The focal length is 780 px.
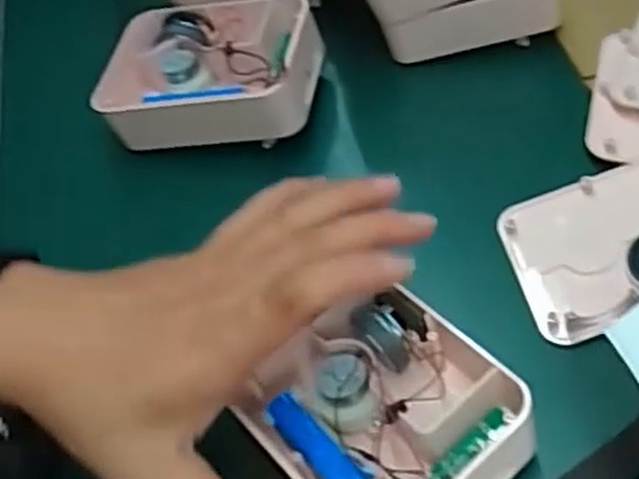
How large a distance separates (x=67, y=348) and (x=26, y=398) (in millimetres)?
23

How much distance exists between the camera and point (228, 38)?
0.54 metres

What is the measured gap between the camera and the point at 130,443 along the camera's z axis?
0.33m

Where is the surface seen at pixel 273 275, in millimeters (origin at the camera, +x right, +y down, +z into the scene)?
(-16, 14, 324)

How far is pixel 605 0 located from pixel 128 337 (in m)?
0.45

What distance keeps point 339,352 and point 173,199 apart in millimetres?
245

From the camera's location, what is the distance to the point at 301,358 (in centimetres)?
42.0

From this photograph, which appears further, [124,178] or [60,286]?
[124,178]

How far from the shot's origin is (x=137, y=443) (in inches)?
12.93

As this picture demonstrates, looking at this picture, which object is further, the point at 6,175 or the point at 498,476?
the point at 6,175

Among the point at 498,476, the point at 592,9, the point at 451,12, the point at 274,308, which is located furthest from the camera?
the point at 592,9

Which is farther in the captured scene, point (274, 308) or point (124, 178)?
point (124, 178)

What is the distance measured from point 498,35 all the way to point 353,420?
11.37 inches

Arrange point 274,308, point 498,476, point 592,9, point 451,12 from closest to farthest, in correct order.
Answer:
point 274,308
point 498,476
point 451,12
point 592,9

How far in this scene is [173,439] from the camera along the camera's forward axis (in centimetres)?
32.8

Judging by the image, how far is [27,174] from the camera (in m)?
0.59

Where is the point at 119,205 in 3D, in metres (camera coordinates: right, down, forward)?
(-0.134, -0.025, 0.595)

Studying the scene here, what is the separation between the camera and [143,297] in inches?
13.57

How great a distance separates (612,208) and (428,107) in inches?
7.03

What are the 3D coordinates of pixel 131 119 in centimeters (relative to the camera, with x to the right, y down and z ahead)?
(-11.1, -7.5, 51.9)

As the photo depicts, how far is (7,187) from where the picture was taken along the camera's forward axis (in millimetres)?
596

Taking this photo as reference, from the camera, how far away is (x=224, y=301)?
1.073ft

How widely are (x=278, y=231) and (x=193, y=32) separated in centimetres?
25.1
